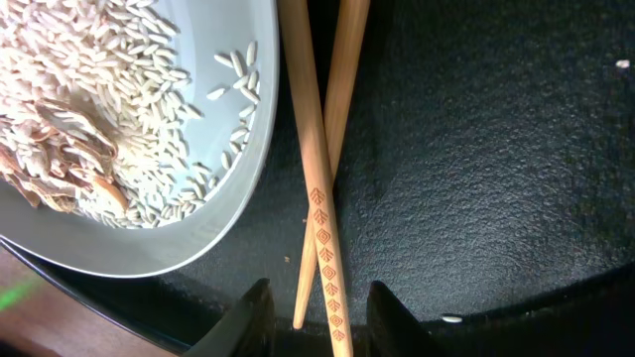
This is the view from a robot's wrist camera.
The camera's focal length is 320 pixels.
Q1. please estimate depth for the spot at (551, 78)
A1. about 86 millimetres

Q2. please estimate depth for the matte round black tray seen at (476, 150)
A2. about 99 millimetres

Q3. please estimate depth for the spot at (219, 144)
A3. about 115 millimetres

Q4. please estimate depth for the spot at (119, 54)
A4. about 106 millimetres

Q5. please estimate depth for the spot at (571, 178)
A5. about 94 millimetres

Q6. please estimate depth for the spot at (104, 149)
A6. about 119 millimetres

